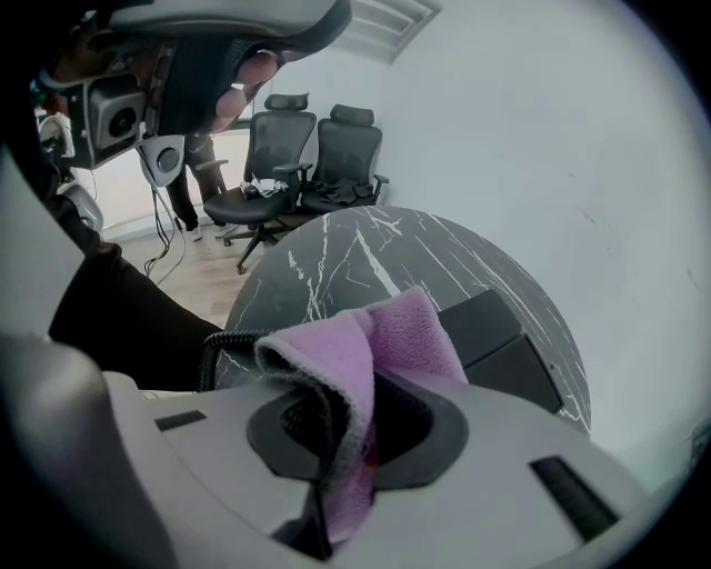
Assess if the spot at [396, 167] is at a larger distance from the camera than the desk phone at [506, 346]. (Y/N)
Y
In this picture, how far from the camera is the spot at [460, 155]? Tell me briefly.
Maybe 59.6 cm.
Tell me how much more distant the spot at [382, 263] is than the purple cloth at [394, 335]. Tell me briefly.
By about 16.7 cm.
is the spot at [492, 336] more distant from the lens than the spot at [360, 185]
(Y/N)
N
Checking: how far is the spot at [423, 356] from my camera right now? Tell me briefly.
I'd say 9.9 cm.
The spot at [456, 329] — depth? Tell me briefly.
That's 11.6 cm.
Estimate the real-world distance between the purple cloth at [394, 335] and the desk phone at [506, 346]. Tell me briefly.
Straight line: 8.8 cm.
